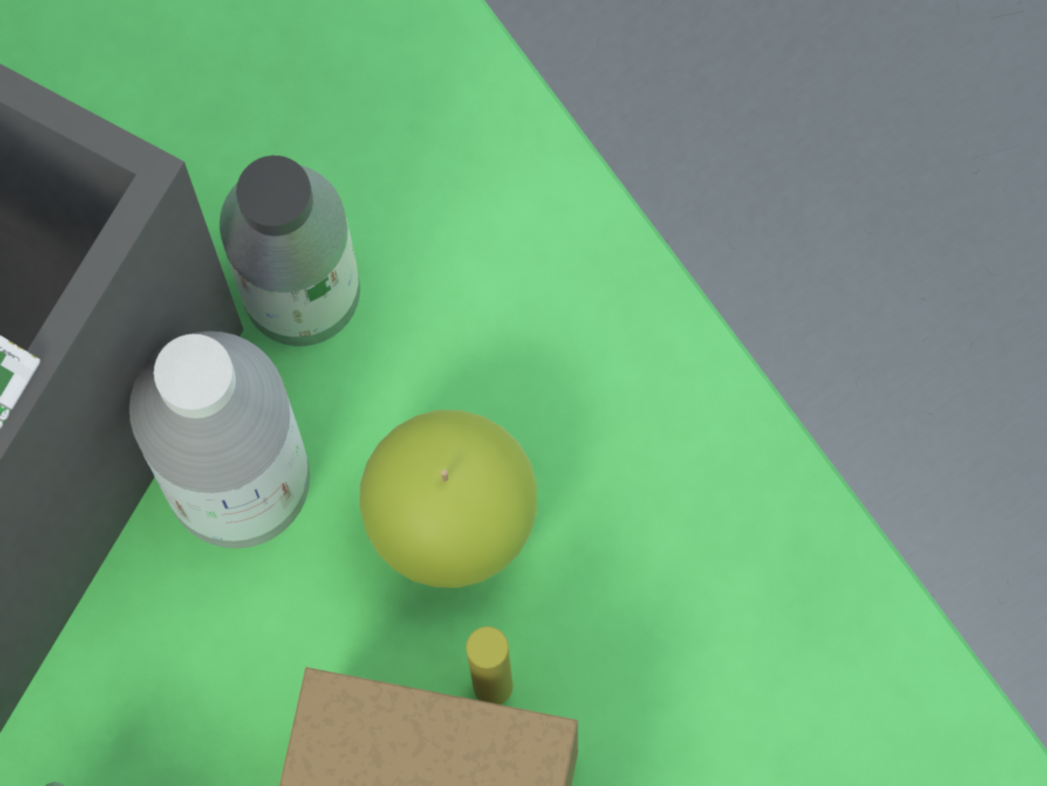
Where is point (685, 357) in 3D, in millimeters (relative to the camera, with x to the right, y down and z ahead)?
(71, -15, 1425)

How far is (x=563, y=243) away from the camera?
4.724ft

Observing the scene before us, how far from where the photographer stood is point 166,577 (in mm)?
1403

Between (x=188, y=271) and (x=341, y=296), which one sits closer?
(x=188, y=271)

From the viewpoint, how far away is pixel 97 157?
122.7 centimetres

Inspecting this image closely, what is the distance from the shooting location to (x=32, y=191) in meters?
1.338

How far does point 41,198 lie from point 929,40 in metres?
1.105

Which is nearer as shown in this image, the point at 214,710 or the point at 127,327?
the point at 127,327

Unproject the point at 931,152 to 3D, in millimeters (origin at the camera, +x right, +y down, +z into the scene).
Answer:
(287, -169, 2296)

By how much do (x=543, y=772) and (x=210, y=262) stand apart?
24.6 cm

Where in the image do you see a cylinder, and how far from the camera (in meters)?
(489,665), 1.302 meters

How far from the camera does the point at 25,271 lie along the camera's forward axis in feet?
4.717

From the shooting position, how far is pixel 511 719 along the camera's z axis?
1.302 metres

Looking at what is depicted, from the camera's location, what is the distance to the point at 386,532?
1350 millimetres

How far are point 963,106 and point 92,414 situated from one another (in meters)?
1.156

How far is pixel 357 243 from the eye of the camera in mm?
1441

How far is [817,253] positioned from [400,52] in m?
0.855

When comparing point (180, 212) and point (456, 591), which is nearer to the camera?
point (180, 212)
